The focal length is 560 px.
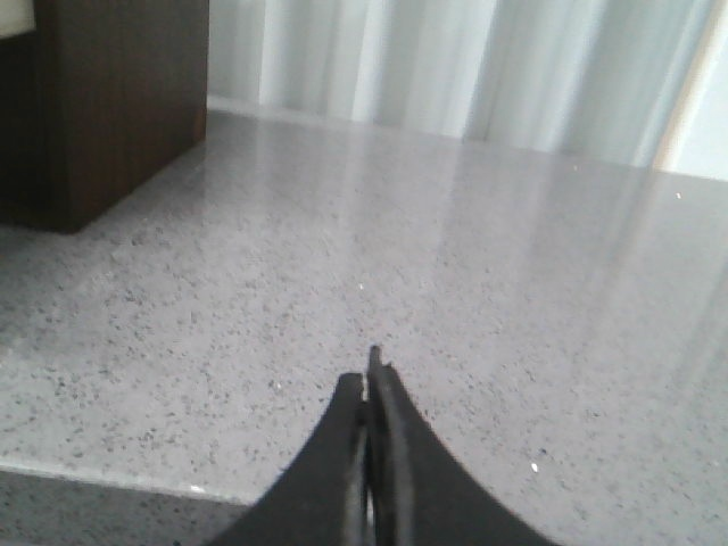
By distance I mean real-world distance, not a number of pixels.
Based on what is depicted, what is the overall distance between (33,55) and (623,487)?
347 millimetres

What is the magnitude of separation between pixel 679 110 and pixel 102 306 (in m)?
0.743

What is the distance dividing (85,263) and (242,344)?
0.373ft

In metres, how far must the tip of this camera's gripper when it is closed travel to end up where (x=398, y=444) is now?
0.033

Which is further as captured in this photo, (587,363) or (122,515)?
(587,363)

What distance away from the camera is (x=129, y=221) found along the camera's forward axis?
37.3cm

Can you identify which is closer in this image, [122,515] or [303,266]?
[122,515]

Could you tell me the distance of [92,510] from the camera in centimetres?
19.5

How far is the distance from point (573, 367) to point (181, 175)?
0.334 meters

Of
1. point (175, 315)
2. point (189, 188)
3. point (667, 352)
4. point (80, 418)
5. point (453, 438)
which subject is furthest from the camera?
point (189, 188)

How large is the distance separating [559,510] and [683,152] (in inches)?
27.29

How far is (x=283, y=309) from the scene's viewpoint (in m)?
0.307

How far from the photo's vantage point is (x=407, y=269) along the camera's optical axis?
1.237 ft

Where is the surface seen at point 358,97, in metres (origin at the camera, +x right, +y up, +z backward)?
(-0.002, 0.219, -0.756)

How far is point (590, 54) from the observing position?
0.718 meters

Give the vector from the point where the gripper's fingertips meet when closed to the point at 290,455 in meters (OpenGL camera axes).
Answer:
(-0.030, -0.043, -0.098)

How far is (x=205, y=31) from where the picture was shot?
1.666ft

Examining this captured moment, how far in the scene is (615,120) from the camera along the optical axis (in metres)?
0.753

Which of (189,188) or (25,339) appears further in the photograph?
(189,188)

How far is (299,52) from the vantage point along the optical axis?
0.734 meters

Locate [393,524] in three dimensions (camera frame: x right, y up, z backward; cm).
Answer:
(0.4, -3.2, -6.7)

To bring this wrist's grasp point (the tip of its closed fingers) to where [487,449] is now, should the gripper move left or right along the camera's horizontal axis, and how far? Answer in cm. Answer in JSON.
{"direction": "right", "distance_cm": 5.0}

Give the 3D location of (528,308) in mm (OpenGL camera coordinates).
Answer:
(106, -31, -354)

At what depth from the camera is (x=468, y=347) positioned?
302 millimetres

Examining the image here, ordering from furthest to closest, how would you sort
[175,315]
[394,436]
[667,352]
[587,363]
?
[667,352] → [587,363] → [175,315] → [394,436]

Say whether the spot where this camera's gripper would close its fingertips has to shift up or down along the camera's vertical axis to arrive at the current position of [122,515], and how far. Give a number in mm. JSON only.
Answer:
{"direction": "down", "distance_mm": 57}

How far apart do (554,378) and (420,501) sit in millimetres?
241
